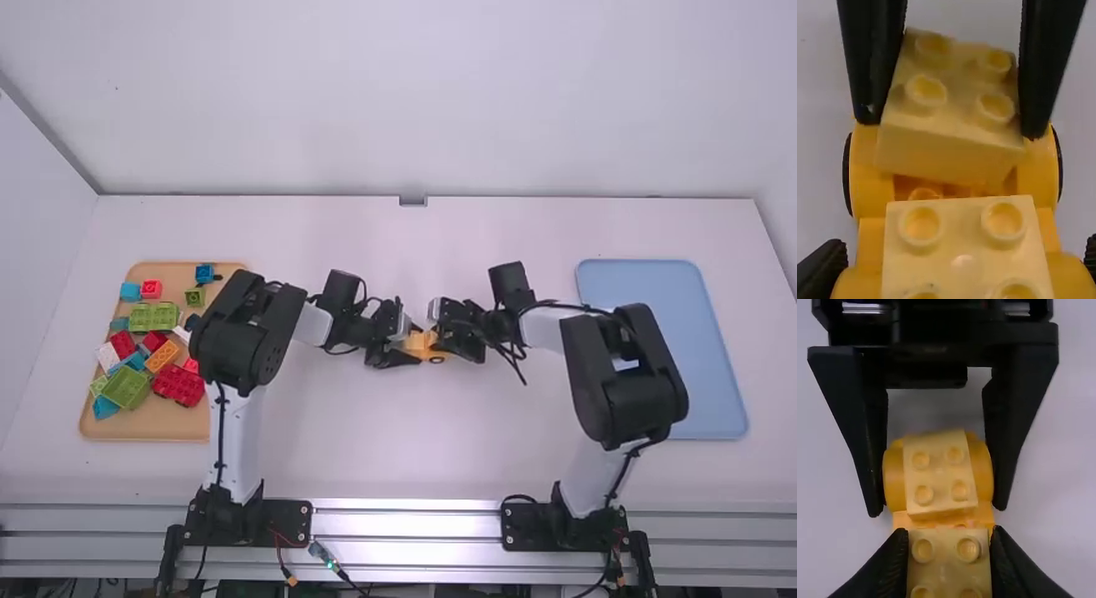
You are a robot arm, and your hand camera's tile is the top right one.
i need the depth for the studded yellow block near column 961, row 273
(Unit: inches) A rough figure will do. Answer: 3
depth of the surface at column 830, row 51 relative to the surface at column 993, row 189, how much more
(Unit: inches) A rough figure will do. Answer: 3
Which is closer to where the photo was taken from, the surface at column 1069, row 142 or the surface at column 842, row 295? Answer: surface at column 842, row 295
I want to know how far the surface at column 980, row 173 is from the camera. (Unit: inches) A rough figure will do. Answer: 4
